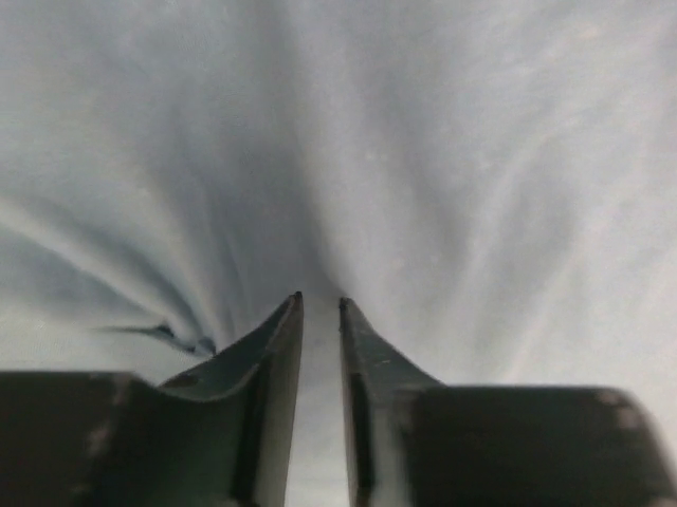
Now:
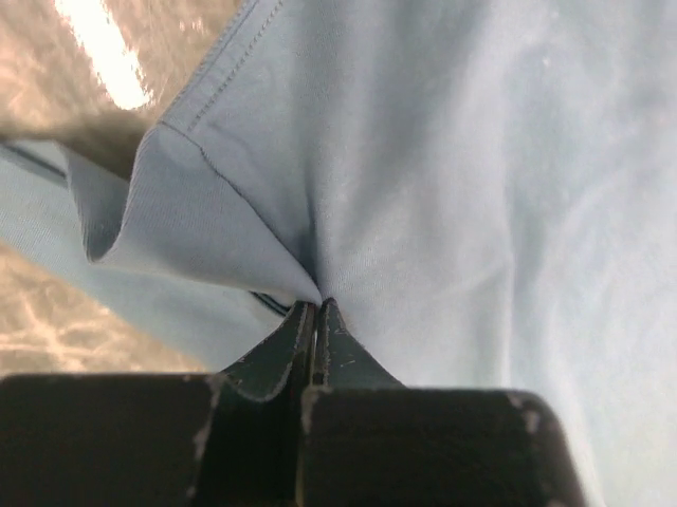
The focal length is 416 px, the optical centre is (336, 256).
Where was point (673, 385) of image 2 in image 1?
out of view
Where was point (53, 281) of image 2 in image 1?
out of view
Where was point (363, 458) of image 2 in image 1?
on the gripper
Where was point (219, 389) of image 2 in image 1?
on the gripper
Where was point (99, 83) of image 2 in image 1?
out of view
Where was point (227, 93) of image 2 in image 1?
out of view
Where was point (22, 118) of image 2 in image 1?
out of view
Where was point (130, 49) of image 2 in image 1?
out of view
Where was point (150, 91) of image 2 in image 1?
out of view
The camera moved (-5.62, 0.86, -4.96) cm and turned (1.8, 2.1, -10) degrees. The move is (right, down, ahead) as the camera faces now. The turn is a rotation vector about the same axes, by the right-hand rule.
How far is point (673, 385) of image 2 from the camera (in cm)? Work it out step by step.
In image 1: out of view, so can't triangulate
Estimated depth ≈ 30.0 cm
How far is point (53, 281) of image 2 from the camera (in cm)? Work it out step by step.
In image 1: out of view, so can't triangulate
Estimated depth ≈ 17.1 cm
